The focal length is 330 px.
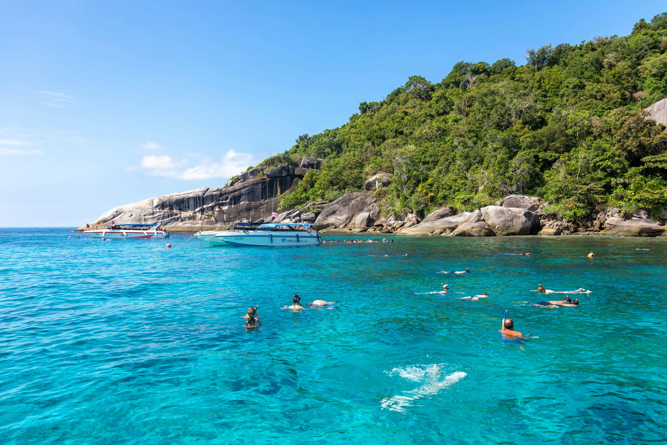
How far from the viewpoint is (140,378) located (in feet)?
21.0

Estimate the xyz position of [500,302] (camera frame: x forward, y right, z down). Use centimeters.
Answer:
(1177, 600, 288)

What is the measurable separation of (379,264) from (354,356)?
14105 mm

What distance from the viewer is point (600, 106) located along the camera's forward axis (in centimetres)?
4703

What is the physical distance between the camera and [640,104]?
4581 cm

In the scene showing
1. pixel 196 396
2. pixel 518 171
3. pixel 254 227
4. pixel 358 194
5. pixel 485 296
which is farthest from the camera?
pixel 358 194

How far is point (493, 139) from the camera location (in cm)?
5191

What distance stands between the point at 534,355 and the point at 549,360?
32 cm

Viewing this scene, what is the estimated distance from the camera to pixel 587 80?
55.5m

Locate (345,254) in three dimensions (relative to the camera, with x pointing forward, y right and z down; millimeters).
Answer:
(27859, 1015, 2688)

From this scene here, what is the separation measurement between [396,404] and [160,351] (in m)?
5.55

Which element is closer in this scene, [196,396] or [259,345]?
[196,396]

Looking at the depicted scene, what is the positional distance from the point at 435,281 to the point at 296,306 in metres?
7.65

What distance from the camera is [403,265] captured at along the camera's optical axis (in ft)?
68.0

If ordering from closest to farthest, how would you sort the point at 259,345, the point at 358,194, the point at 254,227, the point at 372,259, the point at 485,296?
the point at 259,345 < the point at 485,296 < the point at 372,259 < the point at 254,227 < the point at 358,194

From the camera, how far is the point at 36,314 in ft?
35.9

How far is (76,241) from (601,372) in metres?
61.6

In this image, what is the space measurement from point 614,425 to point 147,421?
23.1ft

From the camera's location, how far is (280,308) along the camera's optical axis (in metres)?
11.5

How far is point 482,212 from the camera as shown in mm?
42625

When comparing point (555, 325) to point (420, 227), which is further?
point (420, 227)

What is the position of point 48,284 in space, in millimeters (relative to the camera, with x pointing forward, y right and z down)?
(16078, -13983, 3043)
